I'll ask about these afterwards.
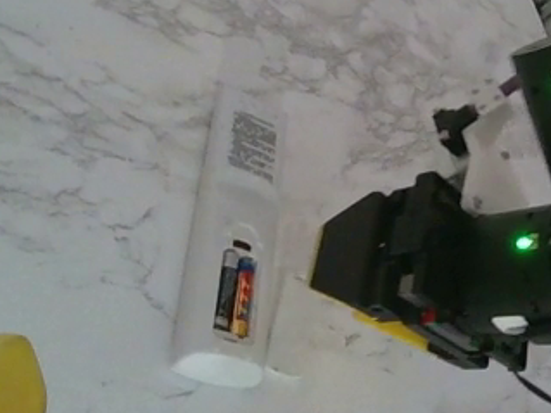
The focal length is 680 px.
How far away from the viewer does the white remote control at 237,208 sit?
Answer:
39.6 centimetres.
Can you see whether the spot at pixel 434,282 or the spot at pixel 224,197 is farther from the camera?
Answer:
The spot at pixel 224,197.
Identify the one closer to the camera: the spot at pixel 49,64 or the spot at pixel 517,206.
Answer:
The spot at pixel 517,206.
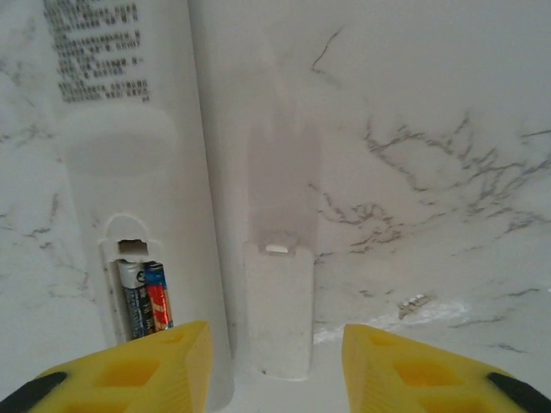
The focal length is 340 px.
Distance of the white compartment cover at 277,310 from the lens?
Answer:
13.1 centimetres.
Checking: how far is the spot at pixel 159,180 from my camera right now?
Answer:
10.7 centimetres.
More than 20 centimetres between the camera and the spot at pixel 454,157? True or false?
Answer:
False.
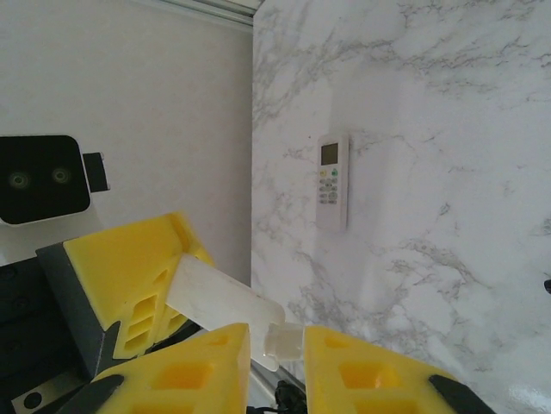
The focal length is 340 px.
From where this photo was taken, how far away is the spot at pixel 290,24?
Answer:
58.8 centimetres.
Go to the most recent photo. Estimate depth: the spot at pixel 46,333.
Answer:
14.3 centimetres.
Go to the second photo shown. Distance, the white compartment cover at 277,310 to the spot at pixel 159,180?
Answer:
6.5 centimetres.
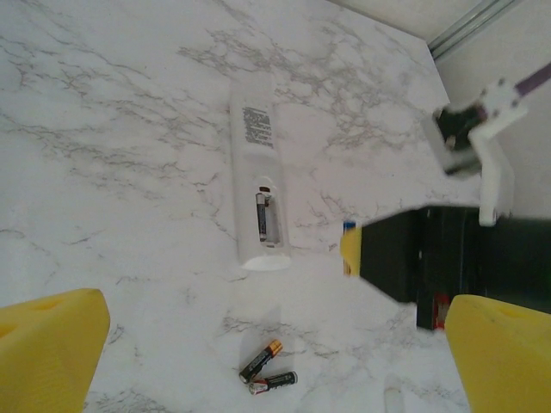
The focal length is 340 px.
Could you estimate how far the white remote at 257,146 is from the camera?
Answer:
33.4 centimetres.
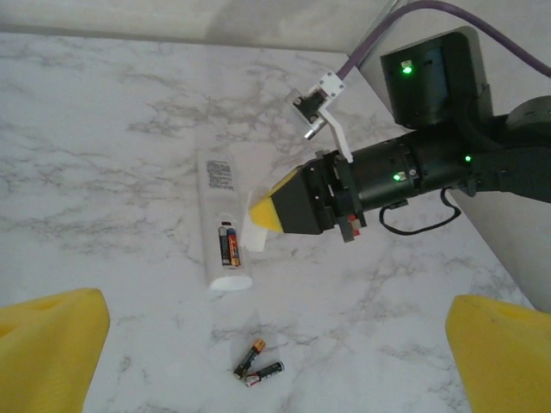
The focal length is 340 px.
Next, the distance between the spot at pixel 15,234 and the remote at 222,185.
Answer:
21.2 centimetres.
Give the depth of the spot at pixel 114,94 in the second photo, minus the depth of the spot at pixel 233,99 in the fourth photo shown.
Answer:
-25.9 centimetres.
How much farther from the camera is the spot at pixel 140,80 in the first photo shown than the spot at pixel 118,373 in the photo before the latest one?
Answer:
19.4 centimetres.
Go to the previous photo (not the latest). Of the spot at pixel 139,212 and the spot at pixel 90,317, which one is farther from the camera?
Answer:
The spot at pixel 139,212.
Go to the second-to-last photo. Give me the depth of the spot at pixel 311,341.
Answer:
31.6 centimetres.
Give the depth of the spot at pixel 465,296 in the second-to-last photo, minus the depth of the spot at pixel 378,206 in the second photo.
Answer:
-2.3 centimetres.
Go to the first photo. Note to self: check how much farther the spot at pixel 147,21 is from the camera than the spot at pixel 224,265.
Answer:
6.4 centimetres.
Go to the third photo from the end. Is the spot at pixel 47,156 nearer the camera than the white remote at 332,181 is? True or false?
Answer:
True.
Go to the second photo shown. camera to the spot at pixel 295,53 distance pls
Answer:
10.4 centimetres.
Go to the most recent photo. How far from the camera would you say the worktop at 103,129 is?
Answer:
40.5 centimetres.
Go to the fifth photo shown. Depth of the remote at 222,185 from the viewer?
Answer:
41.5 centimetres.
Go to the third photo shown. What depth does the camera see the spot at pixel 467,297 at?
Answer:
29.7 centimetres.
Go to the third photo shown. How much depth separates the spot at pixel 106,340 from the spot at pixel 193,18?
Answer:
62.2 centimetres.
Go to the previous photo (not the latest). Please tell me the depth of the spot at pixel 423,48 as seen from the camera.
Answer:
68.6 centimetres.
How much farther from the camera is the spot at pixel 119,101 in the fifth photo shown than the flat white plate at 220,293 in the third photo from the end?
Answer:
32.6 centimetres.
